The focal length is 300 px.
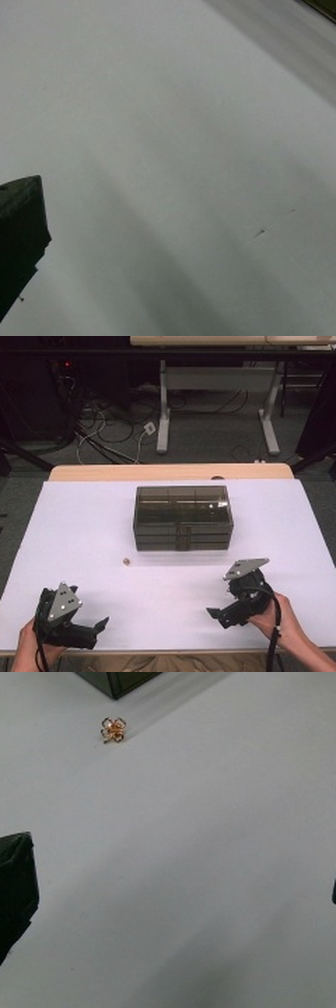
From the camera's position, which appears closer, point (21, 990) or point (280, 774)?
point (21, 990)

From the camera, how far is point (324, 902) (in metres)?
0.151

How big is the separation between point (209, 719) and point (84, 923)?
166 mm

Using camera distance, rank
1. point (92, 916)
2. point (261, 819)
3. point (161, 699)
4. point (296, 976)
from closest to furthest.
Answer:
1. point (296, 976)
2. point (92, 916)
3. point (261, 819)
4. point (161, 699)

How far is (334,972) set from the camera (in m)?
0.136

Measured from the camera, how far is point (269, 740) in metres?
0.206

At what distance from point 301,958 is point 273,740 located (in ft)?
0.455

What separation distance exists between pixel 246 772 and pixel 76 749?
0.405 ft

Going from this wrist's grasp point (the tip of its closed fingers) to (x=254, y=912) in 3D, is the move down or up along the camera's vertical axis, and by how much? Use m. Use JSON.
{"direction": "down", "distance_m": 0.030}

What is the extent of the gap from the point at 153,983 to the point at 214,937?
0.036m

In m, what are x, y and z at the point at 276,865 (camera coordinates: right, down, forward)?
(0.058, 0.014, 0.163)

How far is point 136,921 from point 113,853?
0.141 ft

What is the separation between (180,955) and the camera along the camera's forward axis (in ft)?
0.474

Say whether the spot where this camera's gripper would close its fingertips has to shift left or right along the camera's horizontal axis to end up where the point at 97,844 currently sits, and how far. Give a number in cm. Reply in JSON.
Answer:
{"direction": "left", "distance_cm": 5.0}

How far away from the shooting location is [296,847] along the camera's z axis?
0.167 metres

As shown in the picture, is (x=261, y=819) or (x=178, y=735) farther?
(x=178, y=735)

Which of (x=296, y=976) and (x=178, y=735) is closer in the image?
(x=296, y=976)

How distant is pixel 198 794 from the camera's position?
191 millimetres

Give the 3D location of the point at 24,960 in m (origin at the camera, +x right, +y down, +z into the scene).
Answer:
(-0.071, 0.060, 0.148)

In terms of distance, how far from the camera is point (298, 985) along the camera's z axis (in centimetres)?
13.4

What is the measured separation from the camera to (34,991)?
14.1cm

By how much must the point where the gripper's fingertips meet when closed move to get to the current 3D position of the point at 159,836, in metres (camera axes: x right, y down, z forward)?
(-0.014, -0.009, 0.066)

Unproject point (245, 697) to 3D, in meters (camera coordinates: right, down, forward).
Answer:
(0.059, -0.108, 0.229)

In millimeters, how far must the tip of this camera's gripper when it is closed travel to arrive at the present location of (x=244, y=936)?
59

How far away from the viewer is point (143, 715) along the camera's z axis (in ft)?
0.765

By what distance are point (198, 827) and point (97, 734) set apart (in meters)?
0.113

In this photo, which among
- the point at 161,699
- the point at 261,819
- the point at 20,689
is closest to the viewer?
the point at 261,819
